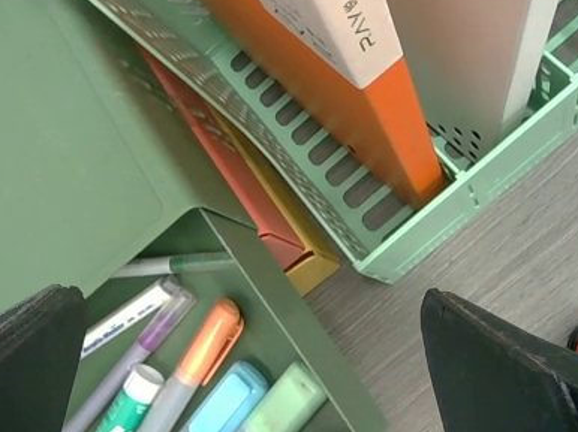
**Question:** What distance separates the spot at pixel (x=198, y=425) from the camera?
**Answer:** Close to 29 cm.

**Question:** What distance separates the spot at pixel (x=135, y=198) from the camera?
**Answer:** Close to 26 cm.

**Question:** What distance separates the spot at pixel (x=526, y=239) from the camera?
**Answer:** Close to 41 cm.

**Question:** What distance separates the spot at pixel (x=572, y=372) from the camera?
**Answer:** Close to 9 cm.

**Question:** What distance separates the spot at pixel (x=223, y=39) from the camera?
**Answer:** Close to 52 cm.

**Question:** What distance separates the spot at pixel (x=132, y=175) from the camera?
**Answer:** Close to 27 cm.

